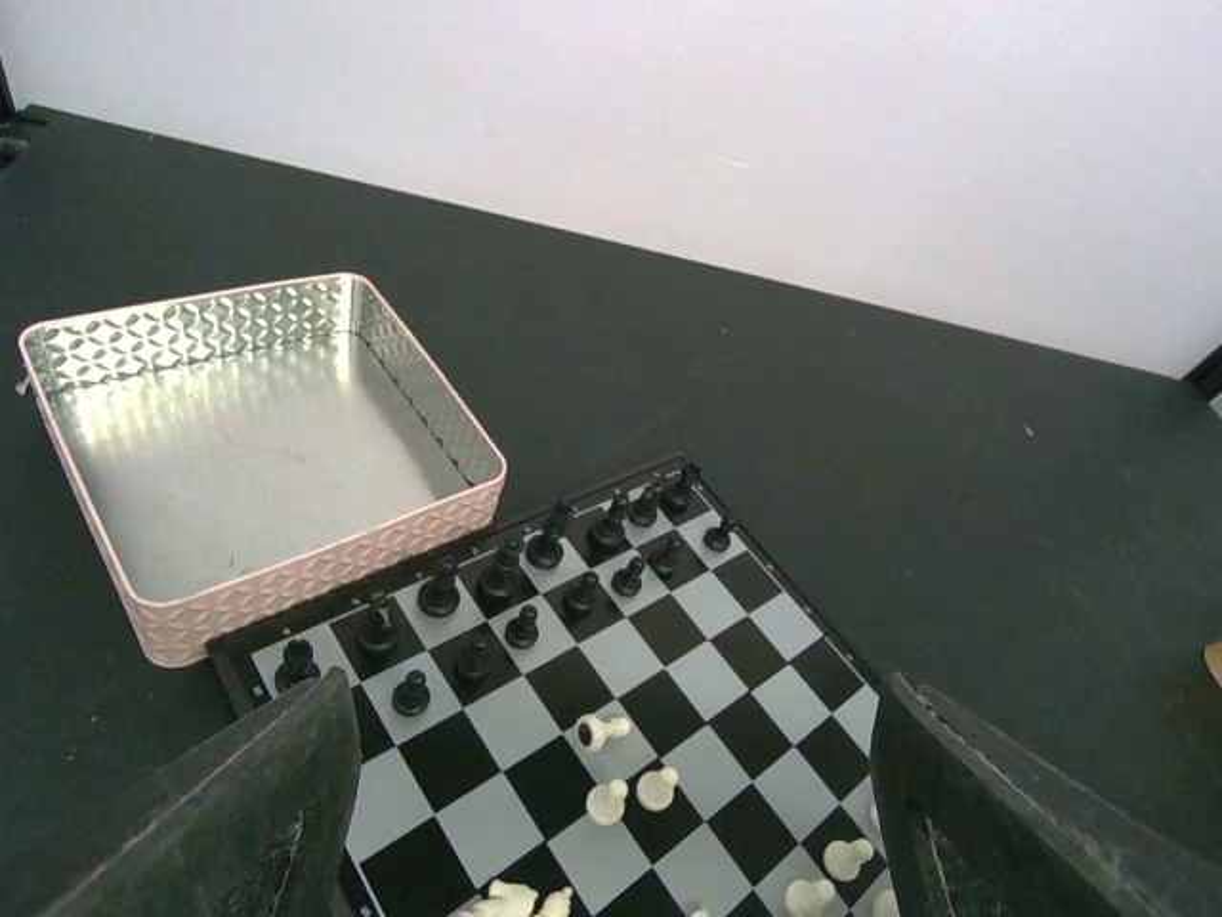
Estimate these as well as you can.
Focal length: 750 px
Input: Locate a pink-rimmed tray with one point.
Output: column 308, row 575
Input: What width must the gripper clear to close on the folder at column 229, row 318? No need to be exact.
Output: I'd need a view that shows the folder, and this one doesn't.
